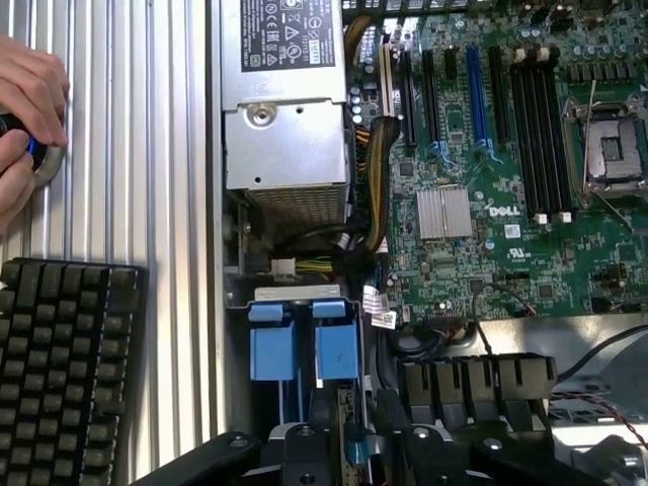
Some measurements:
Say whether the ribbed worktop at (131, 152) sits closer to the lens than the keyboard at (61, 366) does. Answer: no
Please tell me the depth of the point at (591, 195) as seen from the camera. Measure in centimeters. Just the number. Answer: 33.7
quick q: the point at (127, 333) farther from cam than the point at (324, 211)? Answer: yes
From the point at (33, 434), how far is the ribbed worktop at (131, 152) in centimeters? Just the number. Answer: 25.8
